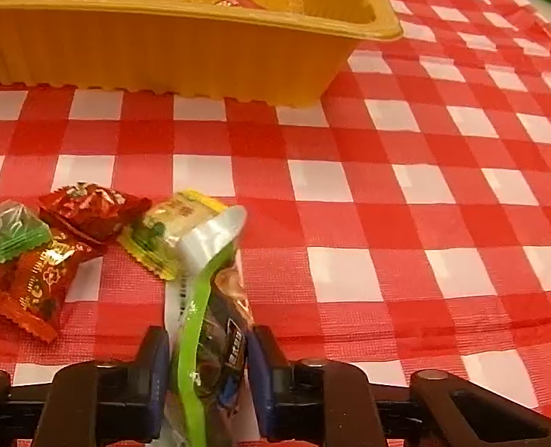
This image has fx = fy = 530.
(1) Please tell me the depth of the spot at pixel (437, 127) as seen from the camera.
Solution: 0.30 metres
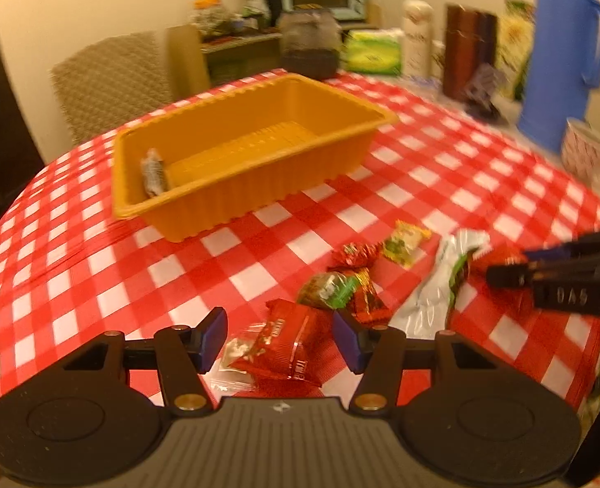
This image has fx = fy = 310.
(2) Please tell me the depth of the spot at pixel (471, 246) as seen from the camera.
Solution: 0.21 metres
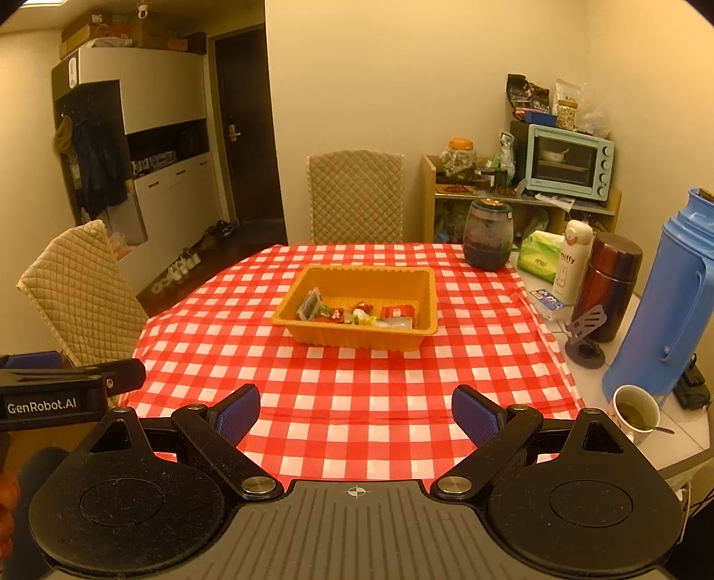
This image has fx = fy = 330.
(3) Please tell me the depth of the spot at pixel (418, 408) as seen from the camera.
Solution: 0.46 metres
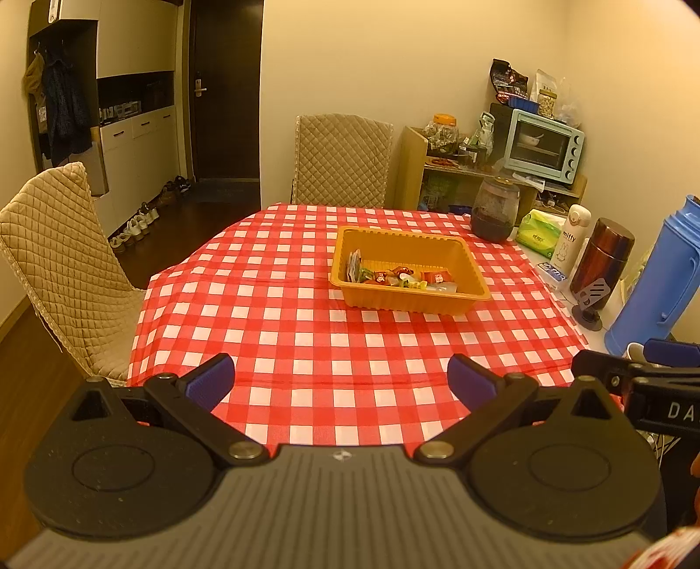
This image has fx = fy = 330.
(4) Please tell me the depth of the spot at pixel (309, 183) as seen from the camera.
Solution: 1.44 metres
